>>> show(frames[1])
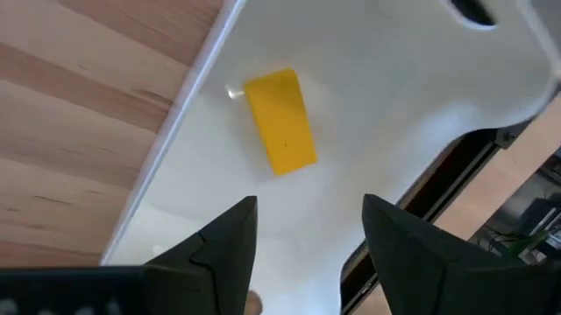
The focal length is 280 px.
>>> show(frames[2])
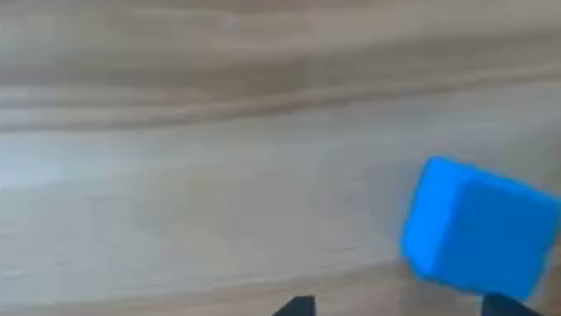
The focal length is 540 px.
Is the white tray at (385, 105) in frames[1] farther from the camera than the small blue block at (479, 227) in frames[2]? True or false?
true

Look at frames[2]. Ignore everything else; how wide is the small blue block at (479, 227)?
4.3 centimeters

